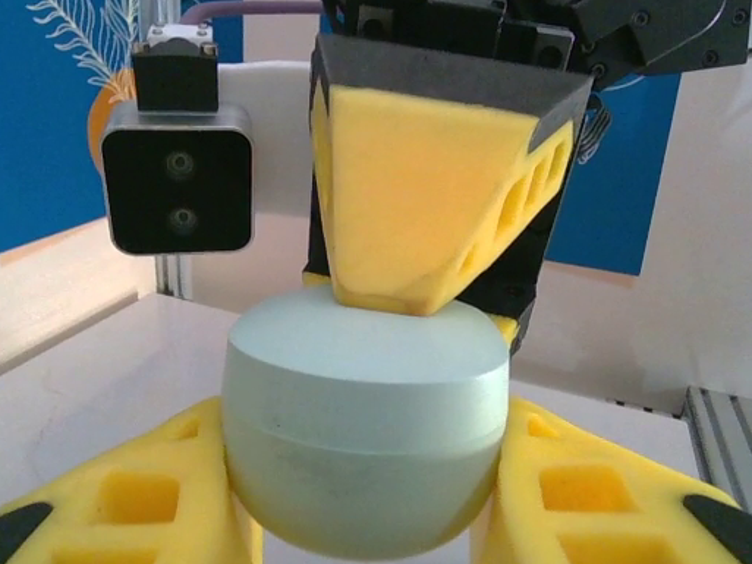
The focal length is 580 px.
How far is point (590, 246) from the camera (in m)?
0.674
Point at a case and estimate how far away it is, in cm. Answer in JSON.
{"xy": [364, 437], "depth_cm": 6.5}
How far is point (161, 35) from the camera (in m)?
0.171
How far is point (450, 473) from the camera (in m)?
0.067
